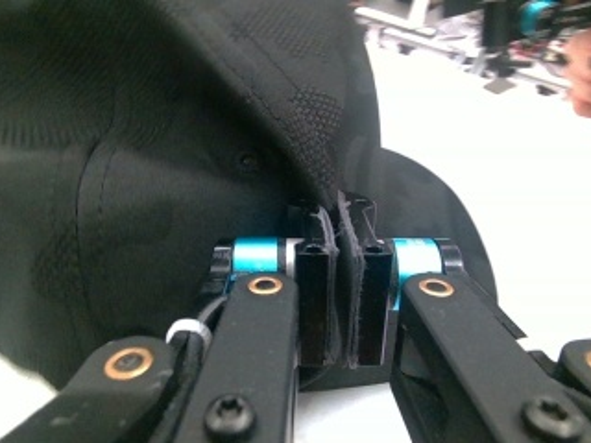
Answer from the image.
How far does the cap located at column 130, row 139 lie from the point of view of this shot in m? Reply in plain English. The z-distance from the camera to the cap located at column 130, row 139 is 0.11 meters.
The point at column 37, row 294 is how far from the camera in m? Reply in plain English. The point at column 37, row 294 has a depth from the camera of 0.11 meters.
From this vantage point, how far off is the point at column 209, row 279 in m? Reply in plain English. The point at column 209, row 279 has a depth from the camera of 0.09 meters.
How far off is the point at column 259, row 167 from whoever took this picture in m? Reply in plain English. The range from the camera to the point at column 259, row 167 is 0.11 meters.
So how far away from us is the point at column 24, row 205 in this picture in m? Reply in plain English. In camera coordinates, the point at column 24, row 205 has a depth of 0.10 meters.
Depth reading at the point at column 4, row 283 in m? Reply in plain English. The range from the camera to the point at column 4, row 283 is 0.11 meters.
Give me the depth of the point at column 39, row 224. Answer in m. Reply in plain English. The point at column 39, row 224 appears at a camera distance of 0.10 meters.
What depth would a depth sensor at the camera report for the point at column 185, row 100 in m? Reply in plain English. The camera depth at the point at column 185, row 100 is 0.11 meters.
